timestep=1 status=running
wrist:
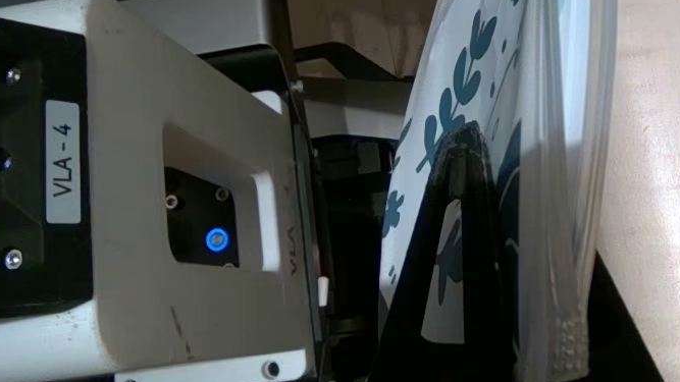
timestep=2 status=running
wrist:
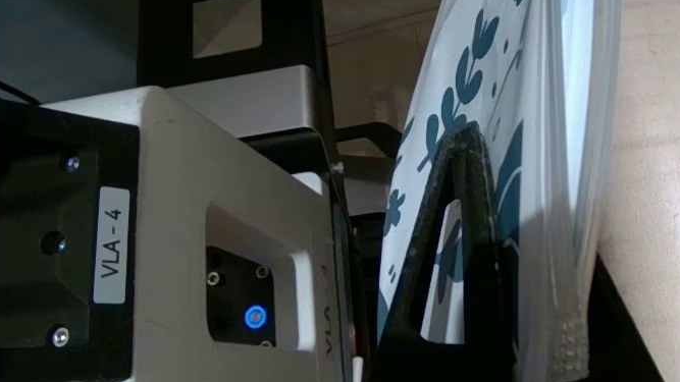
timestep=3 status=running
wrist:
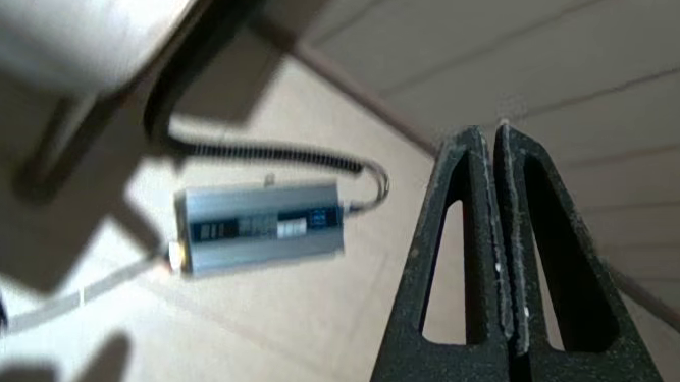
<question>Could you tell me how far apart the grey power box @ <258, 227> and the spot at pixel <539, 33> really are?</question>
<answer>Approximately 0.505 m</answer>
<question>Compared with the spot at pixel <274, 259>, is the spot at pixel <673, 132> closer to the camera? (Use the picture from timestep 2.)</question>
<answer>Yes</answer>
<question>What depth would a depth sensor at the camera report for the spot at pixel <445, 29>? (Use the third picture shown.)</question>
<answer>Approximately 0.846 m</answer>
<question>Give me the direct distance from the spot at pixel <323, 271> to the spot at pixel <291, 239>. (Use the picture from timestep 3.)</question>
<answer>Approximately 0.084 m</answer>
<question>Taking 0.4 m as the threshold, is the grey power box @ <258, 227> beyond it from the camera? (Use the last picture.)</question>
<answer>Yes</answer>
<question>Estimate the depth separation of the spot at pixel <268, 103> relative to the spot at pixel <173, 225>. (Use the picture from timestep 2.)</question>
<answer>Approximately 0.236 m</answer>
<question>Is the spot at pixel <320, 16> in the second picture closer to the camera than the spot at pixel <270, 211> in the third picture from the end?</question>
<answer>No</answer>
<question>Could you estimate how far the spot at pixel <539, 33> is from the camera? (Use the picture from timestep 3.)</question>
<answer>Approximately 0.756 m</answer>
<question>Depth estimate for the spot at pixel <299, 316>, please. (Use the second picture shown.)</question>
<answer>Approximately 0.427 m</answer>
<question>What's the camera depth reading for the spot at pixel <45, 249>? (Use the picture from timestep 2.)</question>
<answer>Approximately 0.236 m</answer>
